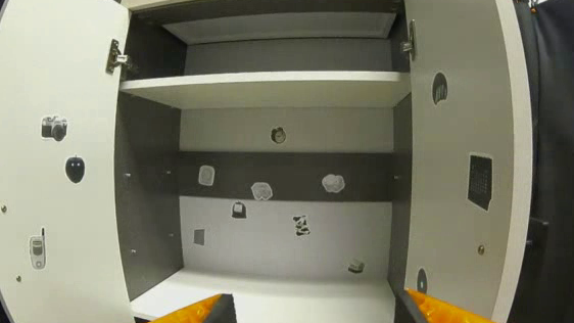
Next: point (101, 319) or point (376, 127), which is closer to the camera? -> point (101, 319)
depth of point (523, 314)
Report lengths in meters. -> 0.831
From the camera, how far is point (397, 138), in meters? -> 0.640
What's the camera depth reading for point (76, 319), in meters? -> 0.378
From this vantage point, how far off is point (507, 14), in meters? -> 0.160
Tell me how far into the scene point (436, 215) sits, measured from the camera. Report lengths in meters. -> 0.324
I'm wondering how far point (507, 14) is from point (436, 215). Report lengths in meters. -> 0.242
